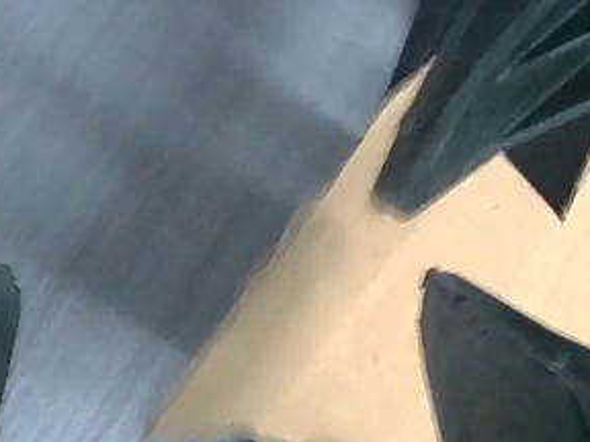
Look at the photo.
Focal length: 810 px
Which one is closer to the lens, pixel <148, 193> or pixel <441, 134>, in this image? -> pixel <441, 134>
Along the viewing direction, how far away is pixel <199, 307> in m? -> 0.294
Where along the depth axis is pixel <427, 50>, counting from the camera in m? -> 0.160
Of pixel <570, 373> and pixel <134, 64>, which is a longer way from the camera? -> pixel <134, 64>
